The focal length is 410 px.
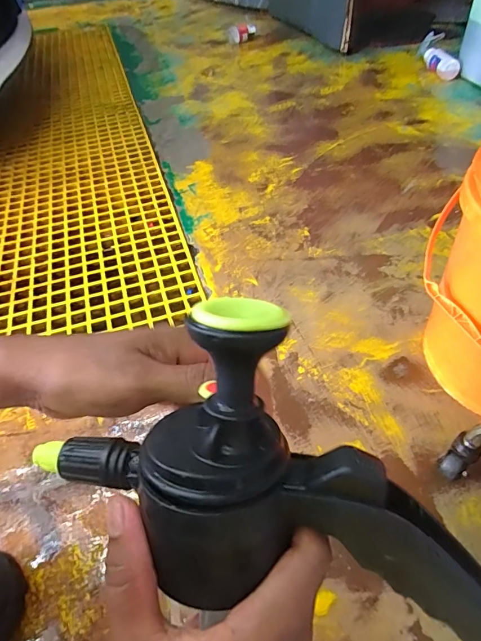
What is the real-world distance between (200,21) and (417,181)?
190.5cm

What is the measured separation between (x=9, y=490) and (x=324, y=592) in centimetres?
43.5

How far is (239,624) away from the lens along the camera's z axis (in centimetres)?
16.3

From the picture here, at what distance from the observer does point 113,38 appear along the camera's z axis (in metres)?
2.006

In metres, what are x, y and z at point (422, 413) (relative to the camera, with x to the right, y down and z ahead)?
(0.271, 0.138, 0.616)

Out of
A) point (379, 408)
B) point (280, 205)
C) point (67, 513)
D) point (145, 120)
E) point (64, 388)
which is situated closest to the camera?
point (64, 388)

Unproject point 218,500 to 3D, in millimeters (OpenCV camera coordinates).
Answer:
(-8, 69, 158)

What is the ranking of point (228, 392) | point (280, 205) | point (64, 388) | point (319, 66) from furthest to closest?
point (319, 66)
point (280, 205)
point (64, 388)
point (228, 392)

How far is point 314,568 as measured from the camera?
17.3 centimetres

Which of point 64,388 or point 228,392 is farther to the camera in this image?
point 64,388

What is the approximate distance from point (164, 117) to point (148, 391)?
142.2 cm

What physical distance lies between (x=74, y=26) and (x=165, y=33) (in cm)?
56.3

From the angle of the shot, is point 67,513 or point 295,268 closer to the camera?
point 67,513

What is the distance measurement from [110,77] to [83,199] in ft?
3.009

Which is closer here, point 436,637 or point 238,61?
point 436,637

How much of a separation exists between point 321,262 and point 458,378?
1.180 ft

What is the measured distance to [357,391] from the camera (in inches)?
25.62

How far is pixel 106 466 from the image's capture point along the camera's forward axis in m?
0.194

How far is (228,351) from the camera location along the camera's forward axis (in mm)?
153

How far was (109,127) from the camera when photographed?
4.441ft

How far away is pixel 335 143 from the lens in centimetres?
119.5

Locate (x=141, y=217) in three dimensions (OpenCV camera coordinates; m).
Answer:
(-0.246, -0.254, 1.027)

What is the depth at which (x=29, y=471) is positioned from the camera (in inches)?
23.30
